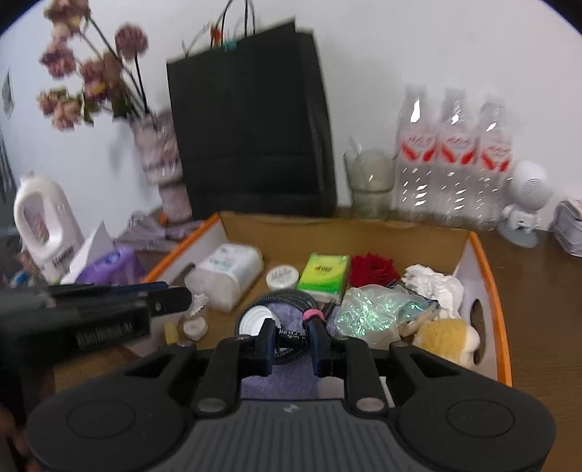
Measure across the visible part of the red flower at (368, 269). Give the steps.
Actual size ≈ 5.3 cm
Opposite edges: (348, 270), (396, 269)
Size in pixels = √((396 − 348)² + (270 − 269)²) = 48 px
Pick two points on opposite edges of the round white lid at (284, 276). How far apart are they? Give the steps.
Actual size ≈ 4.1 cm
Opposite edges: (265, 279), (299, 275)
Size in pixels = √((299 − 265)² + (279 − 275)²) = 34 px
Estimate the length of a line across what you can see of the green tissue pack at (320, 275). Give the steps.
Actual size ≈ 5.2 cm
Opposite edges: (302, 272), (345, 281)
Size in pixels = √((345 − 302)² + (281 − 272)²) = 44 px
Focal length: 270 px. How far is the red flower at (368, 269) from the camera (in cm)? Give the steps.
Depth = focal length × actual size / size in pixels = 270 × 5.3 / 48 = 29.8 cm
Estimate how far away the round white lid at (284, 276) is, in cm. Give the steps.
Depth = focal length × actual size / size in pixels = 270 × 4.1 / 34 = 32.6 cm
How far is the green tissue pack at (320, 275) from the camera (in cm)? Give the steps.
Depth = focal length × actual size / size in pixels = 270 × 5.2 / 44 = 31.9 cm
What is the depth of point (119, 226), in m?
0.885
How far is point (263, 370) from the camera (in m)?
0.091
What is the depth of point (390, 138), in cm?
39.8
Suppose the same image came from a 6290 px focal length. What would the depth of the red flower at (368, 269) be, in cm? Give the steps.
Depth = focal length × actual size / size in pixels = 6290 × 5.3 / 48 = 694.5 cm
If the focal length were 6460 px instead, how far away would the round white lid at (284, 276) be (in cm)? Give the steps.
Depth = focal length × actual size / size in pixels = 6460 × 4.1 / 34 = 779.0 cm
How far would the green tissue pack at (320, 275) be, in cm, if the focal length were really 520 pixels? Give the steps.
Depth = focal length × actual size / size in pixels = 520 × 5.2 / 44 = 61.5 cm
